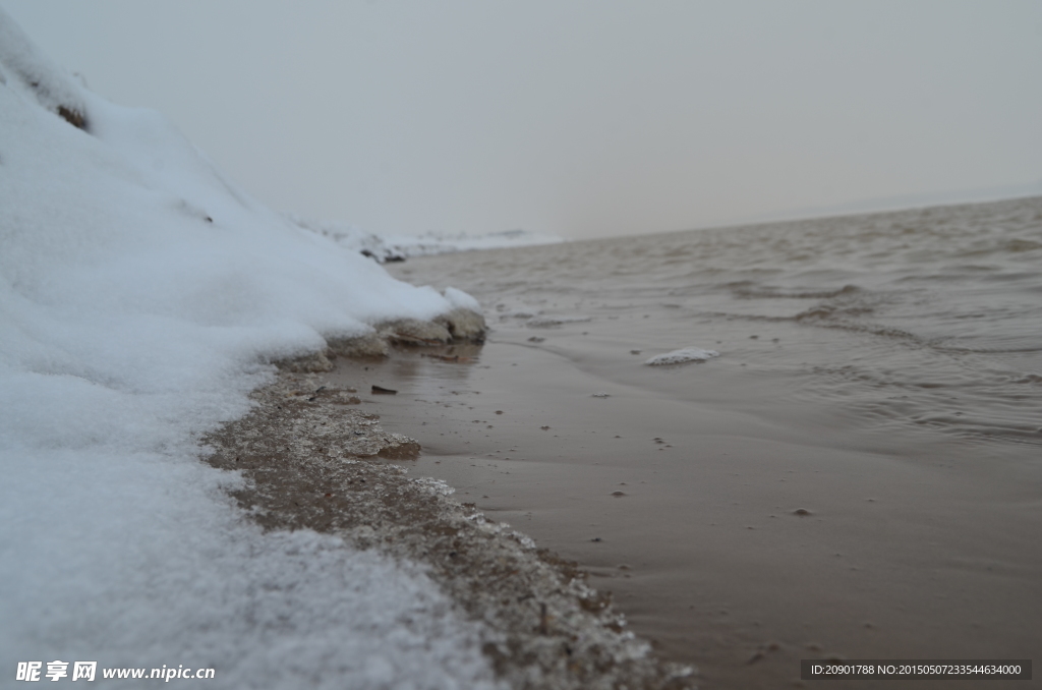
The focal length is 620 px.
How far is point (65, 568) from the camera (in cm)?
69.6
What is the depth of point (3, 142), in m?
1.228
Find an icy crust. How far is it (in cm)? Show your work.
Location: (682, 356)
Edges: (644, 362), (718, 352)
Size in pixels = sqrt((718 - 644)**2 + (362 - 352)**2) = 75 px
Real size ~ 18.0 cm
Depth = focal length * real size / size in pixels = 620 * 18.0 / 75 = 148.8 cm
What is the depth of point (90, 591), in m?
0.685
